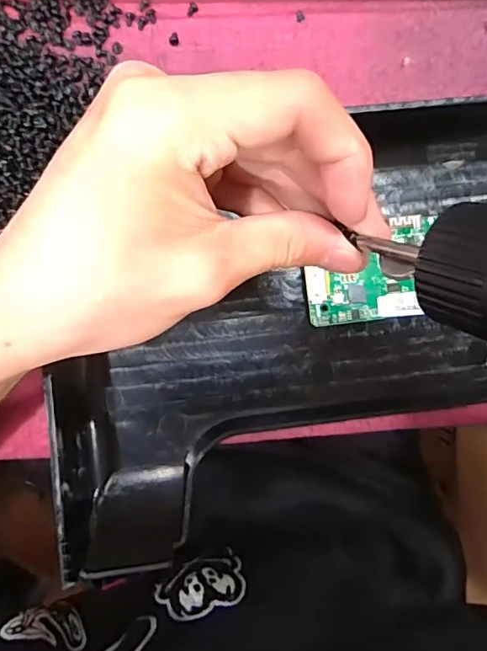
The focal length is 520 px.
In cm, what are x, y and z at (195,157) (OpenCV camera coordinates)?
(-1.2, -4.3, 12.4)

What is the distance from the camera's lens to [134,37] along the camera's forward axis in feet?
0.81

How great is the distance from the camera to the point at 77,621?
1.149 feet

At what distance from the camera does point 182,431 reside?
0.26 metres

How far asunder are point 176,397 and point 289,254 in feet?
0.38

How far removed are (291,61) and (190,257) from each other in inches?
6.66

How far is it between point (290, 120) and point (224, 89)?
0.02m

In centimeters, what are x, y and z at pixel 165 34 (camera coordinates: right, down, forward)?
(-4.1, -15.1, 24.9)

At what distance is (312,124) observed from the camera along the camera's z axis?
0.13m

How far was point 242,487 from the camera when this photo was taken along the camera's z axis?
0.43 m

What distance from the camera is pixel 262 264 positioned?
6.37 inches

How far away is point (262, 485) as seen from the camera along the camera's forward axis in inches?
16.83

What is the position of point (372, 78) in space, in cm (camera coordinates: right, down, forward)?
(6.7, -13.2, 26.3)

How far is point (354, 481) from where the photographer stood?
44.7cm

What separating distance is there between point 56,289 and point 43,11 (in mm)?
183

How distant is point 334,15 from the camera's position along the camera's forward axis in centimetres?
26.0

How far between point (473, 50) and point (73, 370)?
0.27 metres
